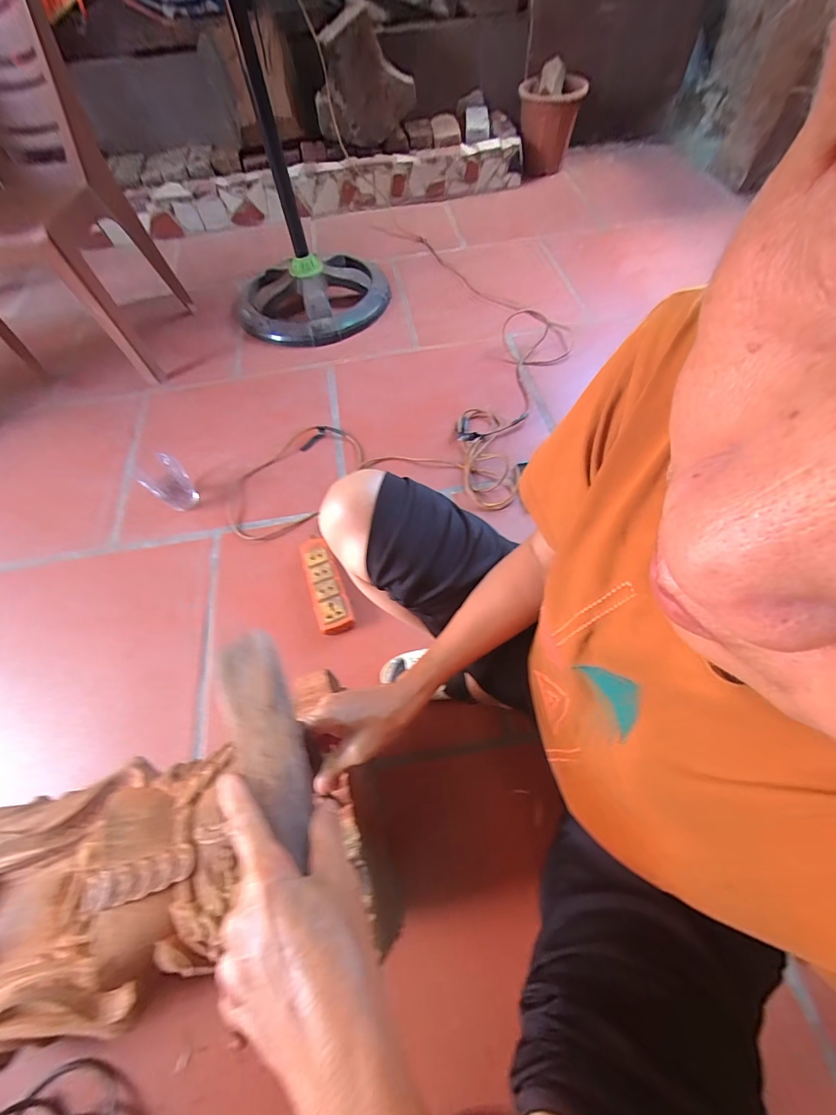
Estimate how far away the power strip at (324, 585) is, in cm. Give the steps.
Endpoints: (312, 537), (340, 633)
Real size ~ 19.5 cm
Size in the image = sqrt((340 - 312)**2 + (633 - 537)**2) = 100 px
Focal length ~ 410 px
Depth = focal length * real size / size in the image = 410 * 19.5 / 100 = 80.0 cm
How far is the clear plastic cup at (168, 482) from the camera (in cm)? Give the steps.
Endpoints: (154, 456), (199, 504)
Real size ~ 14.6 cm
Size in the image = sqrt((199 - 154)**2 + (504 - 456)**2) = 66 px
Depth = focal length * real size / size in the image = 410 * 14.6 / 66 = 90.7 cm
